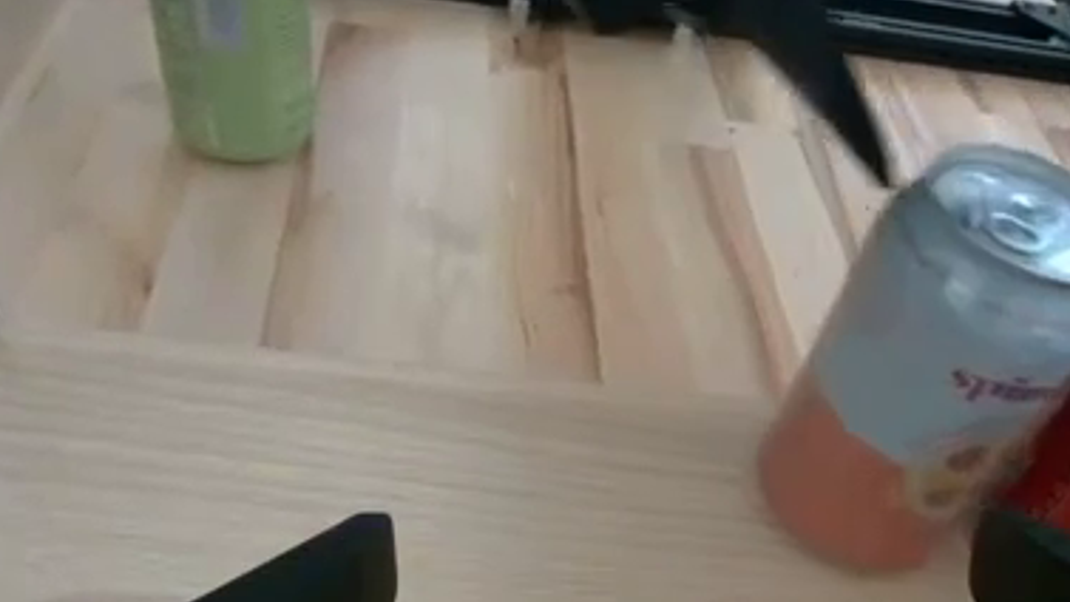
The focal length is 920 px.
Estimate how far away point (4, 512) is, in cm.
26.3
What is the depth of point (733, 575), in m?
0.294
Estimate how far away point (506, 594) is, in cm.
27.6
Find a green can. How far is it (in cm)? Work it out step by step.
Pixel: (225, 12)
Edge pixels: (153, 19), (311, 8)
Apparent span = √((311 − 153)² + (19 − 8)²) = 158 px
Actual span ≈ 6.6 cm
Distance from the camera = focal length × actual span ÷ apparent span = 920 × 6.6 ÷ 158 = 38.4 cm
